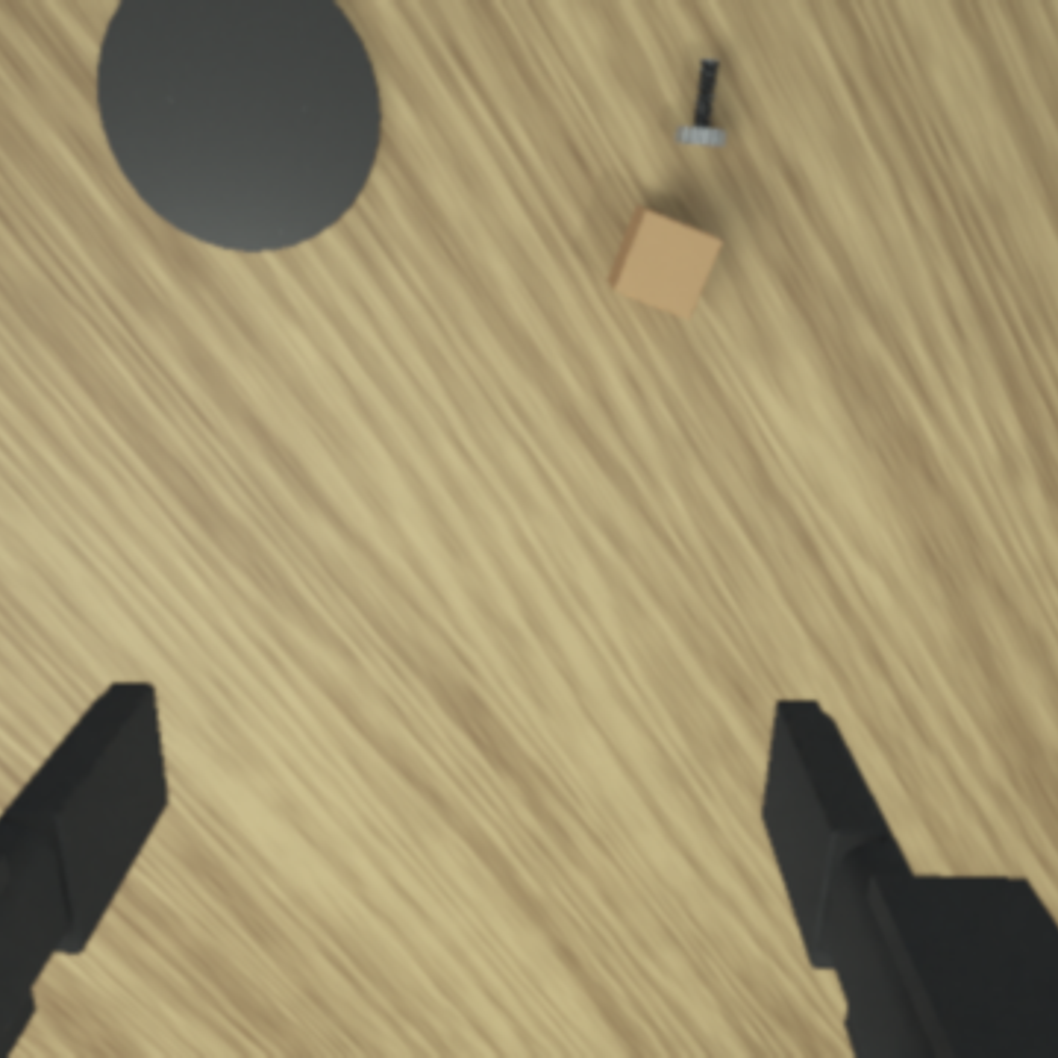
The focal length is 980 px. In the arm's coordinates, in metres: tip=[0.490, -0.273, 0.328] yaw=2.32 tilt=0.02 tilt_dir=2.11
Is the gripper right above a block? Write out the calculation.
Block: at (662, 263)
Spot straight below the gripper: (497, 395)
Error right in the picture: about 0.061 m
Error up in the picture: about 0.058 m
Picture right, in the arm's axes = (cos(yaw), sin(yaw)) = (cos(2.32), sin(2.32)) = (-0.681, 0.732)
Picture up, in the arm's axes = (-sin(yaw), cos(yaw)) = (-0.732, -0.681)
Move = error right * picture right + error up * picture up = 0.061 * (-0.681, 0.732) + 0.058 * (-0.732, -0.681) = (-0.084, 0.005) m
Target = tip + move = (0.490, -0.273) + (-0.084, 0.005) = (0.406, -0.268) m
Distance to move = sqrt((-0.084)^2 + 0.005^2) = 0.084 m
Lined up (within 0.02 m)? 0.084 >= 0.02, so no
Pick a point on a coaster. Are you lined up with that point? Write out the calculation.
Coaster: at (239, 116)
Spot straight below the gripper: (497, 395)
Error right in the picture: about -0.097 m
Error up in the picture: about 0.104 m
Picture right, in the arm's axes = (cos(yaw), sin(yaw)) = (cos(2.32), sin(2.32)) = (-0.681, 0.732)
Picture up, in the arm's axes = (-sin(yaw), cos(yaw)) = (-0.732, -0.681)
Move = error right * picture right + error up * picture up = -0.097 * (-0.681, 0.732) + 0.104 * (-0.732, -0.681) = (-0.010, -0.142) m
Target = tip + move = (0.490, -0.273) + (-0.010, -0.142) = (0.480, -0.415) m
Distance to move = sqrt((-0.010)^2 + (-0.142)^2) = 0.142 m
Lined up (within 0.02 m)? 0.142 >= 0.02, so no
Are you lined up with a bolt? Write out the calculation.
Bolt: at (703, 110)
Spot straight below the gripper: (497, 395)
Error right in the picture: about 0.075 m
Error up in the picture: about 0.112 m
Picture right, in the arm's axes = (cos(yaw), sin(yaw)) = (cos(2.32), sin(2.32)) = (-0.681, 0.732)
Picture up, in the arm's axes = (-sin(yaw), cos(yaw)) = (-0.732, -0.681)
Move = error right * picture right + error up * picture up = 0.075 * (-0.681, 0.732) + 0.112 * (-0.732, -0.681) = (-0.133, -0.021) m
Target = tip + move = (0.490, -0.273) + (-0.133, -0.021) = (0.357, -0.294) m
Distance to move = sqrt((-0.133)^2 + (-0.021)^2) = 0.135 m
Lined up (within 0.02 m)? 0.135 >= 0.02, so no
